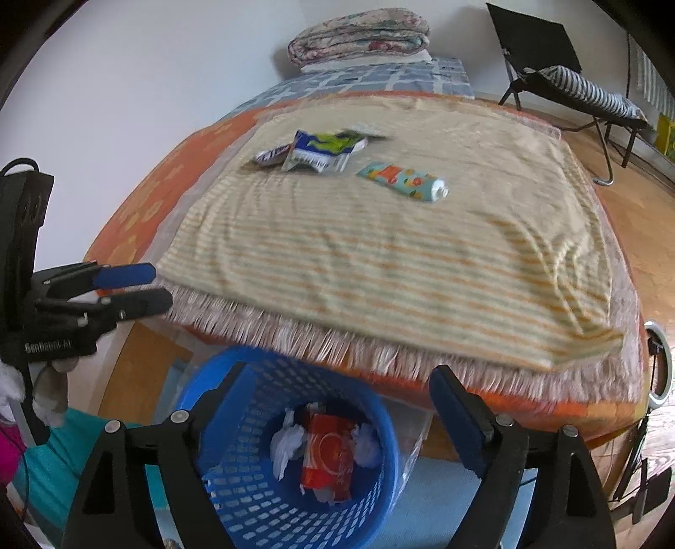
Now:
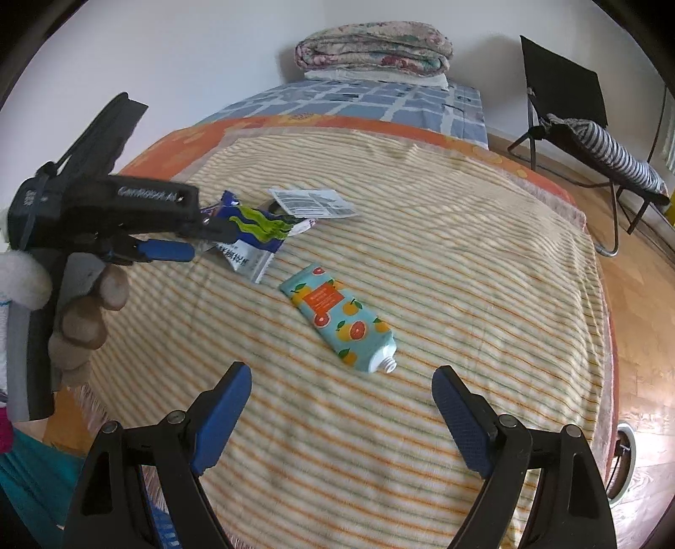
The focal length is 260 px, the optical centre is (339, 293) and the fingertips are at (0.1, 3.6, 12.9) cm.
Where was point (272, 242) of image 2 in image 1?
[345, 150]
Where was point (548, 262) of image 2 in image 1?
[531, 151]
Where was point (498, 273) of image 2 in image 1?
[496, 156]
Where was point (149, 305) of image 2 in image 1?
[249, 208]
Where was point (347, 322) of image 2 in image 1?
[409, 179]
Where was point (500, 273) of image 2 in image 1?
[498, 156]
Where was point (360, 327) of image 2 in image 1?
[418, 180]
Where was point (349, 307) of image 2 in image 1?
[408, 172]
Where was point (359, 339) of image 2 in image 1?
[419, 185]
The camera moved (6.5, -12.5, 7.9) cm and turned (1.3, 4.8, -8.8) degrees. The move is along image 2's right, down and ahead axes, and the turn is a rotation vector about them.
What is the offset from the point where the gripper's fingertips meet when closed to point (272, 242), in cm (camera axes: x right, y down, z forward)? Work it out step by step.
Same point in image 1: (345, 150)
Lens distortion: too large to triangulate
Depth ≈ 20.8 cm
Right of the camera ≈ -5.6 cm
Down from the camera ≈ -4.3 cm
From the fingertips = (right, down, depth) - fingertips = (-5.6, -4.3, 20.8) - (0.1, 3.6, 12.9) = (-5.7, -7.9, 7.9) cm
If I closed now, would that point be between the fingertips? no
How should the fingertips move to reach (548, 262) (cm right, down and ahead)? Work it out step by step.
Same point in image 1: (531, 151)
Lens distortion: too large to triangulate
Depth ≈ 21.1 cm
Right of the camera ≈ 22.5 cm
Down from the camera ≈ -3.4 cm
From the fingertips = (right, down, depth) - fingertips = (22.5, -3.4, 21.1) - (0.1, 3.6, 12.9) = (22.4, -7.0, 8.2) cm
If I closed now, would that point be between the fingertips? no
